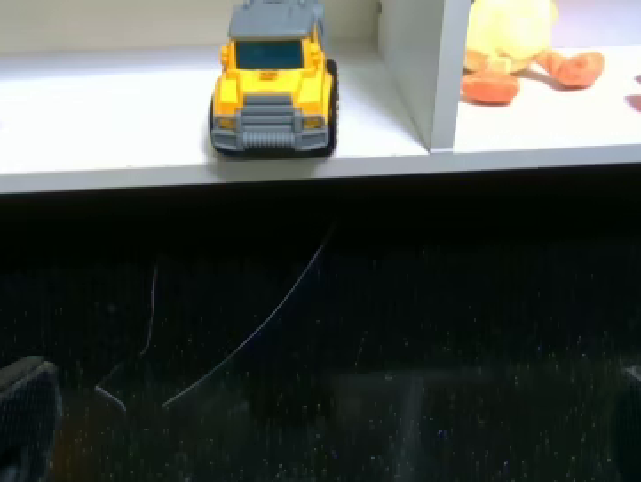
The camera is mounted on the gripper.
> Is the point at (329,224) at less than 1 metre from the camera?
Yes.
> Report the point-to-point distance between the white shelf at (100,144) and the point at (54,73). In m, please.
About 0.137 metres.
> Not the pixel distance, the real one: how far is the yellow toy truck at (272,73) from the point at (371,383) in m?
About 0.165 metres.
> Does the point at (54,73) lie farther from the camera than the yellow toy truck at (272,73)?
Yes.
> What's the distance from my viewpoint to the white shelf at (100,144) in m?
About 0.308 metres.
